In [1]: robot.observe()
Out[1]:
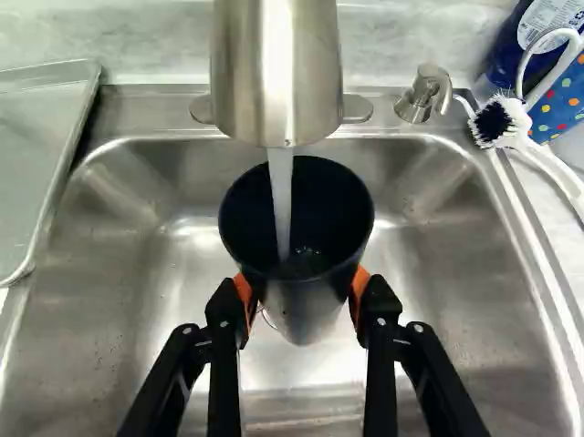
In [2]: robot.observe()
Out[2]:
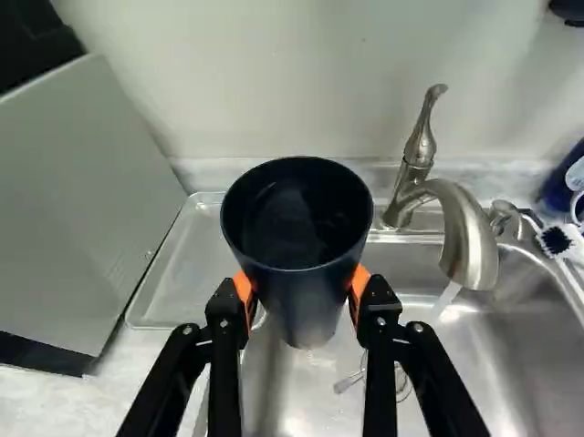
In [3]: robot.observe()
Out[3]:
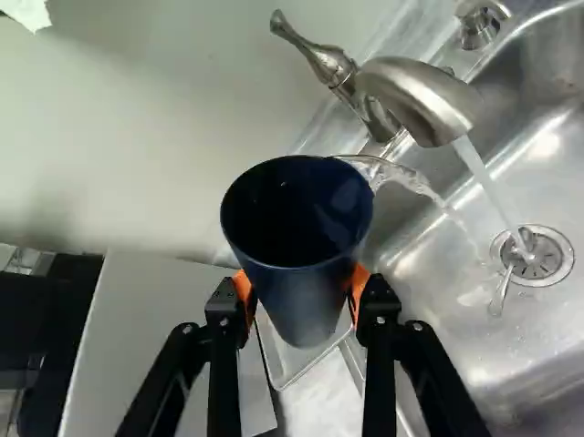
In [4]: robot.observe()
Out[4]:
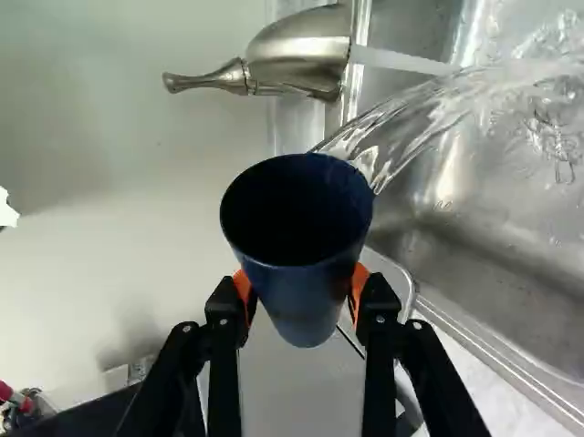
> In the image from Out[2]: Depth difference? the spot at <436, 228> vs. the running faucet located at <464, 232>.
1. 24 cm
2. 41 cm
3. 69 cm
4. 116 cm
1
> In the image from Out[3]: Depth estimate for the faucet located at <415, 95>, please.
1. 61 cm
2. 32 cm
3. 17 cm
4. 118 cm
3
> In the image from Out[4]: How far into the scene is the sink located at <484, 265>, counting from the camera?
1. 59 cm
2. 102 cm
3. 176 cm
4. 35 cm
4
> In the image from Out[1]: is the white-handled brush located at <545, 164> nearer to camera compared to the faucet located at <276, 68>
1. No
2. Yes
1
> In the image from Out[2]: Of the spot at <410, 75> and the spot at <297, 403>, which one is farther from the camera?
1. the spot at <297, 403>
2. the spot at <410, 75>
1
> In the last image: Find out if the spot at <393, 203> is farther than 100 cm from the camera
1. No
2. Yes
1
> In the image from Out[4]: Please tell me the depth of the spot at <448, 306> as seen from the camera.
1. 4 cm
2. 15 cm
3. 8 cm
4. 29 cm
4
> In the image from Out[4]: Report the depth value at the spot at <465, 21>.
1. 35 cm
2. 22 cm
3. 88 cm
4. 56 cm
1
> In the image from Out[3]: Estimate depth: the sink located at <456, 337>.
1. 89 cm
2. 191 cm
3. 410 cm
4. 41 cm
4
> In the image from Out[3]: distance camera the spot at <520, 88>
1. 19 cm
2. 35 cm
2
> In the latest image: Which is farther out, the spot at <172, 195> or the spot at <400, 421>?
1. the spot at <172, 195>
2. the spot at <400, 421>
1
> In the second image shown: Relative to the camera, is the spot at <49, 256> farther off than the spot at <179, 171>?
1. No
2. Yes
1
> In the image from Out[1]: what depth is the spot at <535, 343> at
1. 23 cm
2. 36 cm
1
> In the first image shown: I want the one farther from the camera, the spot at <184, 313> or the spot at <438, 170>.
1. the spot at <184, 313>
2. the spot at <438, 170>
1
